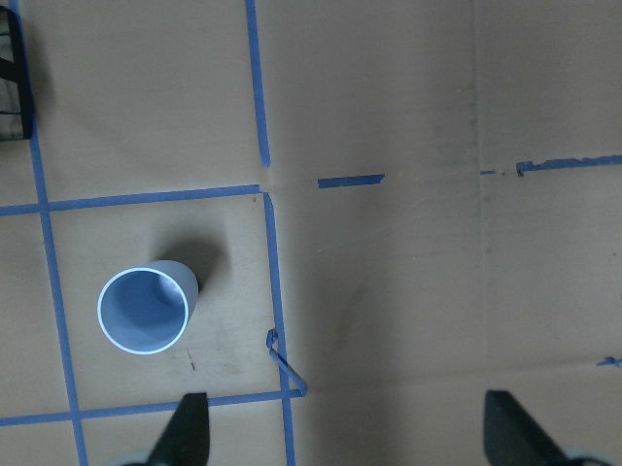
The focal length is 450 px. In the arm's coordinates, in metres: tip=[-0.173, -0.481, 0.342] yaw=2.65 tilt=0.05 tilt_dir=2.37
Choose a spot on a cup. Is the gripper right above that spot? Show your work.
Cup: at (146, 305)
Where the gripper would land: (309, 249)
Offset right in the image ≈ -0.176 m
Offset up in the image ≈ -0.053 m
Image right, in the arm's axes = (cos(yaw), sin(yaw)) = (cos(2.65), sin(2.65)) = (-0.882, 0.472)
Image up, in the arm's axes = (-sin(yaw), cos(yaw)) = (-0.472, -0.882)
Move = offset right × image right + offset up × image up = -0.176 × (-0.882, 0.472) + (-0.053) × (-0.472, -0.882) = (0.180, -0.036) m
Goal = tip + move = (-0.173, -0.481) + (0.180, -0.036) = (0.007, -0.517) m
Distance to move = √(0.180² + (-0.036)²) = 0.184 m
Lined up (within 0.02 m)? 0.184 ≥ 0.02, so no
